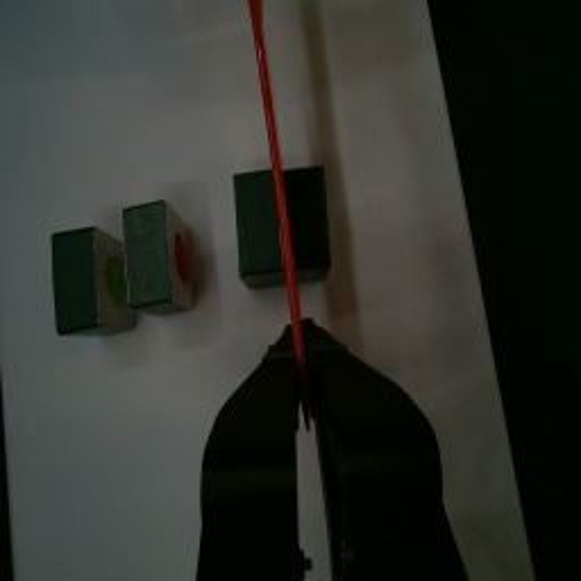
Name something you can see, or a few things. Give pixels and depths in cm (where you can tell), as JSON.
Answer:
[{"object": "thin red bar", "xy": [271, 139]}, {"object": "sushi roll", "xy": [257, 225], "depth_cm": 15.5}, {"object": "white board", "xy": [432, 139], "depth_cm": 18.9}]

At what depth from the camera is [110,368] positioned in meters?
0.19

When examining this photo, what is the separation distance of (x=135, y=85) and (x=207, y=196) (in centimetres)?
6.3

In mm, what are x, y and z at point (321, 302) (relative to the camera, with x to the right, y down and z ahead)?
(16, 4, 187)

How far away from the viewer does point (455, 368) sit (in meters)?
0.18

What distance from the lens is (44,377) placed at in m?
0.19

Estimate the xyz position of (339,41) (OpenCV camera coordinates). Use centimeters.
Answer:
(2.6, -10.3, 19.3)

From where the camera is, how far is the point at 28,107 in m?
0.20

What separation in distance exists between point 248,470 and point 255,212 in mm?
100

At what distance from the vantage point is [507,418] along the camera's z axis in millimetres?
182

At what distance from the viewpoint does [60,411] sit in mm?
190

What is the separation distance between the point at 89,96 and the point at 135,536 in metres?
0.18

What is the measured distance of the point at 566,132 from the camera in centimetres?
18.7

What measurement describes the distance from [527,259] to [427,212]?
55mm

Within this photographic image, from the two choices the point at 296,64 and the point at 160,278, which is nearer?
the point at 160,278

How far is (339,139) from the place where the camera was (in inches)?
7.50

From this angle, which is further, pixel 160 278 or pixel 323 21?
pixel 323 21
